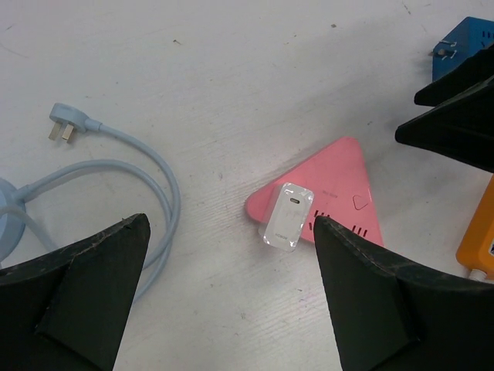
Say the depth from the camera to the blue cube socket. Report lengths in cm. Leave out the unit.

33.9

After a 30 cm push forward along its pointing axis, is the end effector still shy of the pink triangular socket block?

No

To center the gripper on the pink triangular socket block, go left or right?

right

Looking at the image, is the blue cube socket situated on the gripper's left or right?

right

